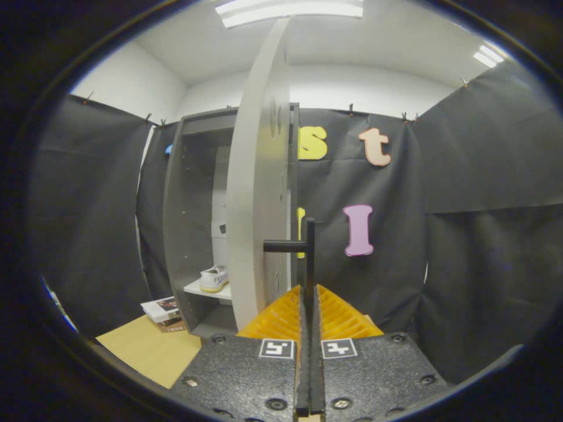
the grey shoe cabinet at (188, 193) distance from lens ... 60 centimeters
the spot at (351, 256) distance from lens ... 93 centimeters
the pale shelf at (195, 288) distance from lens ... 51 centimeters
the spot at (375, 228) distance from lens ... 91 centimeters
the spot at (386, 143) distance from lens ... 93 centimeters
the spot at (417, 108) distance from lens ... 98 centimeters
